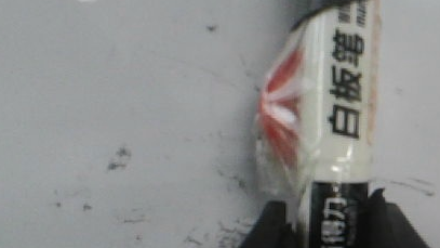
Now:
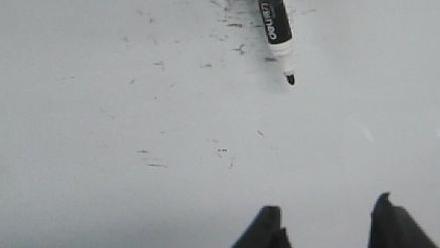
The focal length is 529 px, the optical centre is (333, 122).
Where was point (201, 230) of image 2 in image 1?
out of view
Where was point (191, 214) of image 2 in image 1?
out of view
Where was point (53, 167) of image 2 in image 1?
out of view
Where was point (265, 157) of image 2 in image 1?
out of view
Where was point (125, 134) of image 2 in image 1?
out of view
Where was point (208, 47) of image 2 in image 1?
out of view
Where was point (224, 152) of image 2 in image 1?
out of view
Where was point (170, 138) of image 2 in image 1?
out of view
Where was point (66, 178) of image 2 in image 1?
out of view
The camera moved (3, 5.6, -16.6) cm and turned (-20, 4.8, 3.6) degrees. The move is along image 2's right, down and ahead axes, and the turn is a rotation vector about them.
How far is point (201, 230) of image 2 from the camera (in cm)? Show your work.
Same point in image 1: out of view, so can't triangulate
Estimated depth ~ 40.3 cm
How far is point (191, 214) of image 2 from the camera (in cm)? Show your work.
Same point in image 1: out of view, so can't triangulate
Estimated depth ~ 39.4 cm
